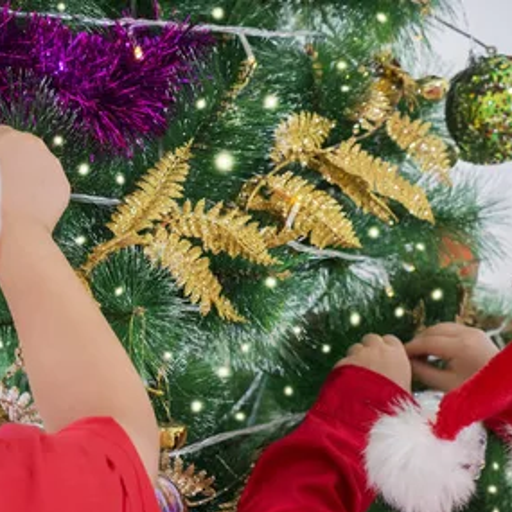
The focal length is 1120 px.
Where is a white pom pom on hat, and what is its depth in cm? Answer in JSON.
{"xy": [423, 462], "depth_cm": 65.9}
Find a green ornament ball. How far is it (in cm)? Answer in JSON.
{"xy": [500, 110], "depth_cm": 70.9}
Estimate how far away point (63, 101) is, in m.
0.598
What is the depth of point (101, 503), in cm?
48.4
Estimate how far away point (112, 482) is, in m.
0.490
